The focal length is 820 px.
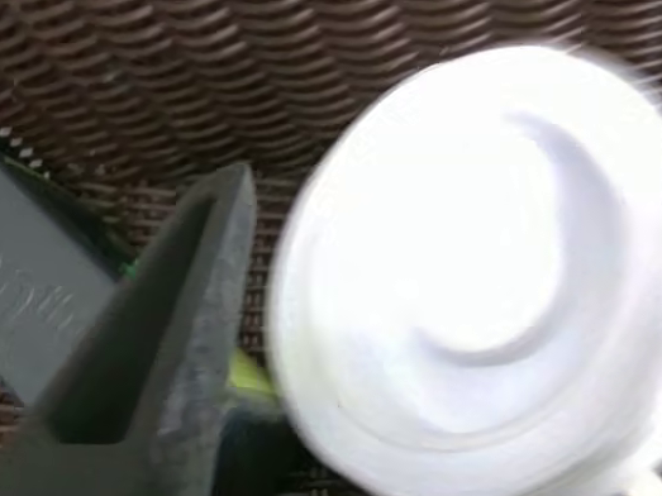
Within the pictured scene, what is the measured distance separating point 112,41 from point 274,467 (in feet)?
0.39

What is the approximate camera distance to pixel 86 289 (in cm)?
19.0

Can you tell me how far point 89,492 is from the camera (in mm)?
76

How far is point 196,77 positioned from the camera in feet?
0.74

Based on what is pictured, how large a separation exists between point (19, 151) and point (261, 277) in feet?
0.29

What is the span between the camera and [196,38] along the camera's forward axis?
209mm

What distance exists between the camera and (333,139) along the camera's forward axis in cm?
24.3

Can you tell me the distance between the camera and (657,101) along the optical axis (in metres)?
0.22

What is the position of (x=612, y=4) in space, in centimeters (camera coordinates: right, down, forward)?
(6.8, -5.9, 18.8)

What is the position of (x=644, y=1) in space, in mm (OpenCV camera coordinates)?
(75, -59, 186)

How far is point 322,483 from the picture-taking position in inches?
9.03

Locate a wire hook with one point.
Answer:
[496,292]

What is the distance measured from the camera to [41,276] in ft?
0.64
